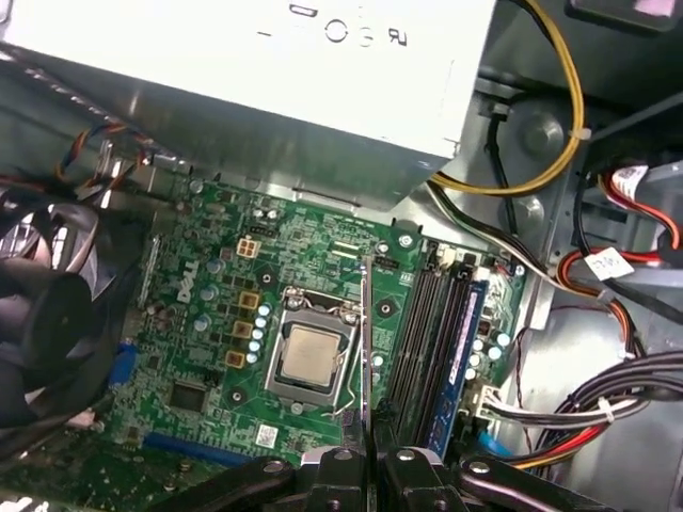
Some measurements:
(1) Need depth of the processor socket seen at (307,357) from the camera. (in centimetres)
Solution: About 25.4 cm.
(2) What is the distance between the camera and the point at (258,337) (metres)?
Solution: About 0.252 m.
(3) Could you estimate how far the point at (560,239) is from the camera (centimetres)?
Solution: About 26.7 cm.
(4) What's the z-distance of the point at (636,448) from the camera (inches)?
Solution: About 11.3 in.
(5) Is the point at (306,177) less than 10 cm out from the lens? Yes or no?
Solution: No.
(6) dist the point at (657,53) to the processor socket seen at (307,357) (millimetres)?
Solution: About 239 mm.
